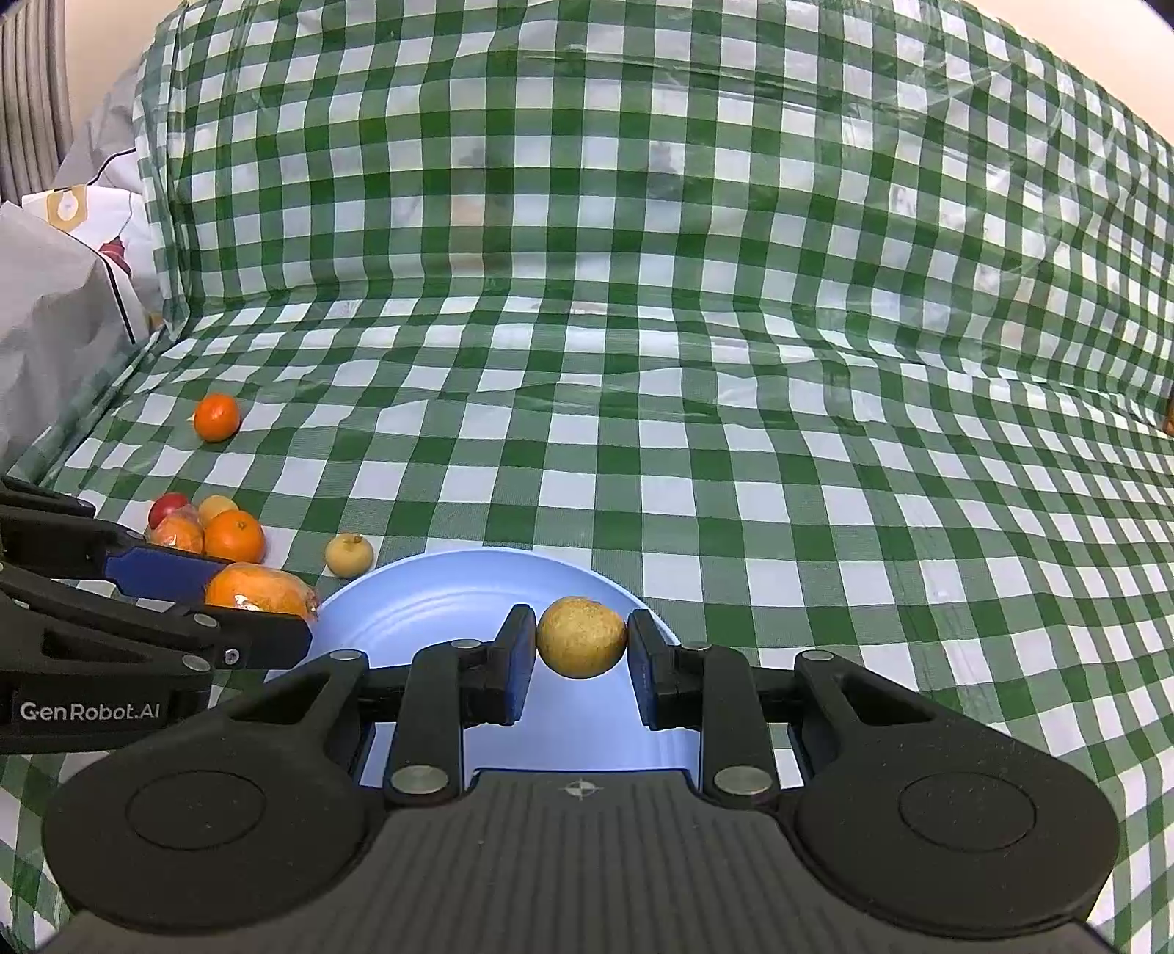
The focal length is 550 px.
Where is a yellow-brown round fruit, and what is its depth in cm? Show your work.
Position in the image: (582, 635)
Edge pixels: (567, 677), (593, 600)
Size in pixels = √((593 − 567)² + (677 − 600)²) = 81 px
Actual size ≈ 2.1 cm
Distance from the camera = focal length × actual size ÷ size in pixels = 550 × 2.1 ÷ 81 = 14.3 cm
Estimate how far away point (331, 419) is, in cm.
37.9
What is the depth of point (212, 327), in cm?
48.7
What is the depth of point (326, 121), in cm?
40.2
